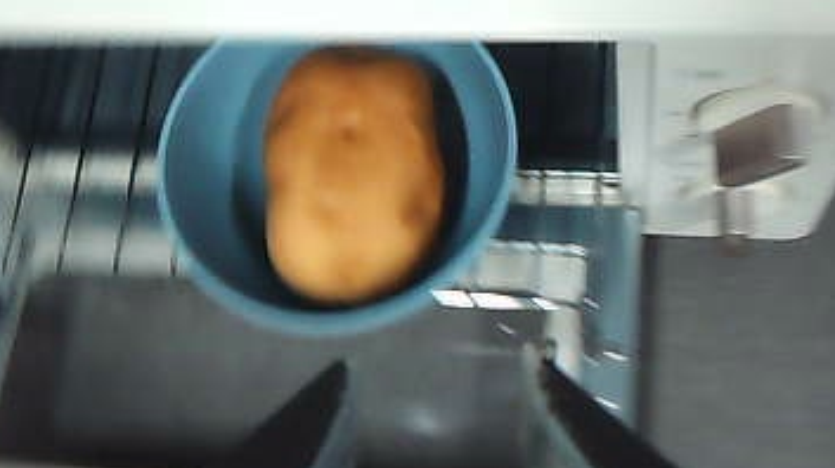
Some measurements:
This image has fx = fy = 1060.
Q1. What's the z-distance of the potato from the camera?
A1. approximately 33.9 centimetres

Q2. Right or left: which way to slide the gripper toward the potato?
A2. left

